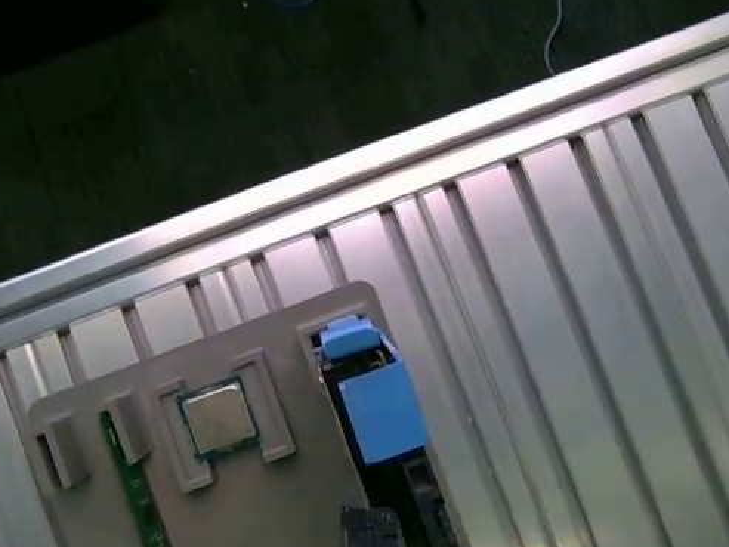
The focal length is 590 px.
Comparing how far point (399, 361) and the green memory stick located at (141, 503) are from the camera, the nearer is point (399, 361).
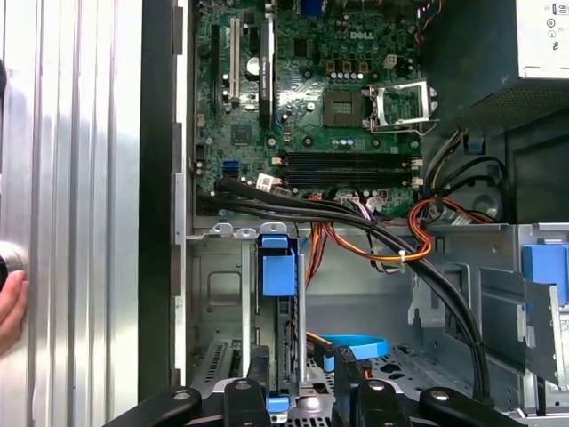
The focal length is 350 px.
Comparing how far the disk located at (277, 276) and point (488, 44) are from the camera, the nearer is the disk located at (277, 276).
